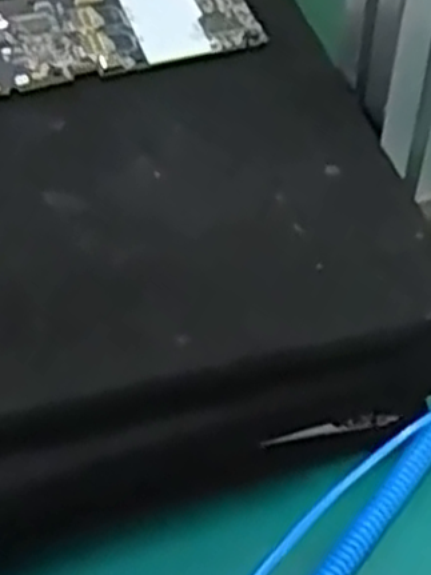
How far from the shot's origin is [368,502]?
0.377 metres

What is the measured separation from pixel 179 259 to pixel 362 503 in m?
0.117

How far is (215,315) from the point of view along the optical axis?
32.8 centimetres

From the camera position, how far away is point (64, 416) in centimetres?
31.3

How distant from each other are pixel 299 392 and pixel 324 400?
0.055 feet

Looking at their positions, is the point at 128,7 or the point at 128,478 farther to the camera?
the point at 128,7

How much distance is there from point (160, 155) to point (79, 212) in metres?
0.042

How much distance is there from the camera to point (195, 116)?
1.303ft

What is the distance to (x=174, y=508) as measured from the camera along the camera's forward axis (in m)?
0.376

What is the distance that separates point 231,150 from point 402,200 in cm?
7.0

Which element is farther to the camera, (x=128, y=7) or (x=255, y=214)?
(x=128, y=7)

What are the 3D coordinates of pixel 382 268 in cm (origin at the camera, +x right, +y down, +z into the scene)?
(5.8, -0.7, 34.2)

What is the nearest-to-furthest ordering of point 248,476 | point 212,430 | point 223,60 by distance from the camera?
point 212,430
point 248,476
point 223,60

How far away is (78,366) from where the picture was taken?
12.45 inches

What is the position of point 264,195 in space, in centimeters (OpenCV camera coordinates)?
(1.8, -3.5, 36.7)

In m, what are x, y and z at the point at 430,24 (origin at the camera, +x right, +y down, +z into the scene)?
(0.080, -0.098, 0.365)

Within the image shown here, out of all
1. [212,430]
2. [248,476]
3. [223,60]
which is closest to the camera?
[212,430]

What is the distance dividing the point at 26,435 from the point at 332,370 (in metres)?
0.106

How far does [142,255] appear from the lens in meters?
0.352

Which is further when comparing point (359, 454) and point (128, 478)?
point (359, 454)

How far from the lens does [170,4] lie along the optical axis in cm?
43.4

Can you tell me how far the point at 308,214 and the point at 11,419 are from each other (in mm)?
131

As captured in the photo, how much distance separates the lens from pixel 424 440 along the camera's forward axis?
0.387 metres
